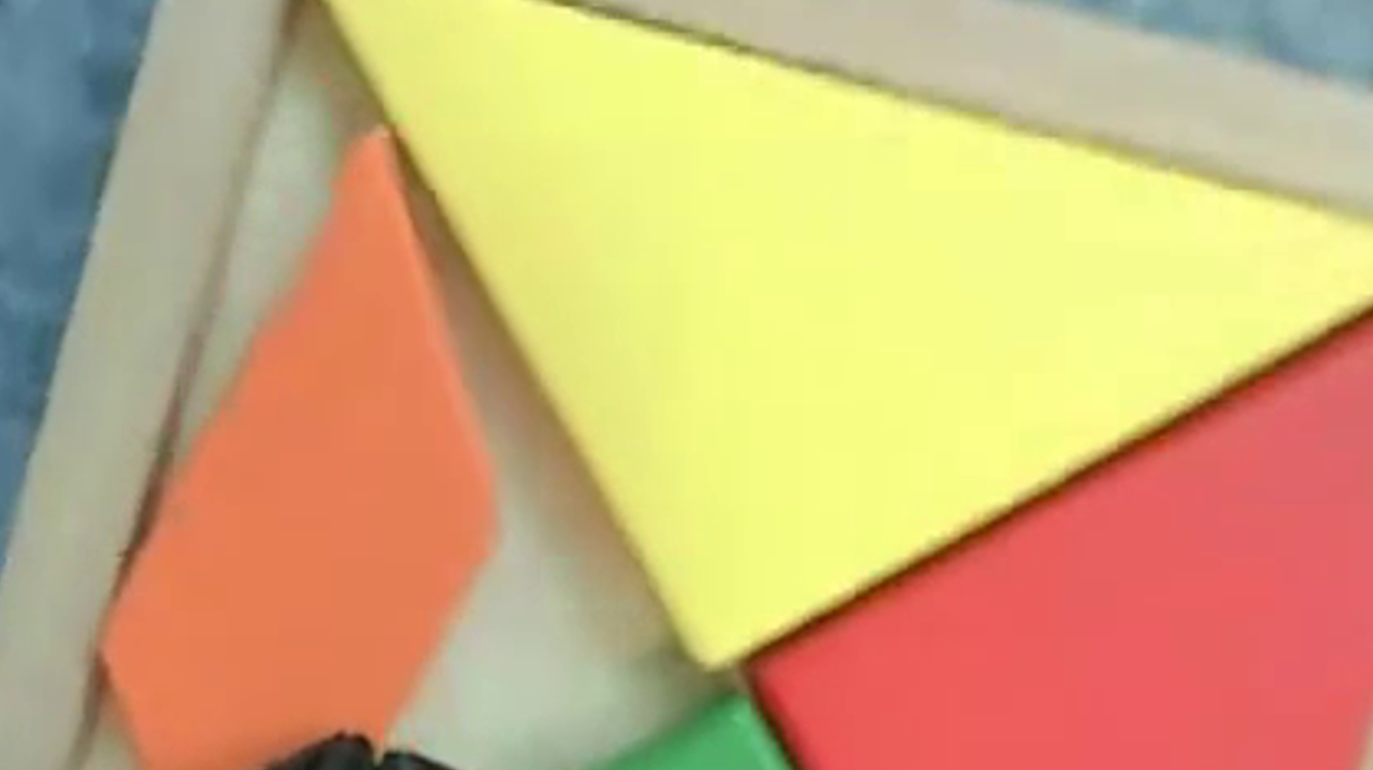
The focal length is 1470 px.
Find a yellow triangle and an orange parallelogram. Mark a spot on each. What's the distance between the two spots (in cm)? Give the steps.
Yellow triangle: pixel (797, 276), depth ~ 12.2 cm
Orange parallelogram: pixel (306, 522), depth ~ 12.5 cm
Offset in the image plane ~ 4.6 cm
Depth offset = 12.5 - 12.2 = 0.3 cm
Distance = sqrt(offset in the image plane**2 + depth offset**2) = sqrt(4.6**2 + 0.3**2) = 4.6 cm
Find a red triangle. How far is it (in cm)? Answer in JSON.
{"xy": [1158, 768], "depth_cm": 12.0}
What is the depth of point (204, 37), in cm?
12.6
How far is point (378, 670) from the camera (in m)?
0.13
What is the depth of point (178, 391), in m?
0.13
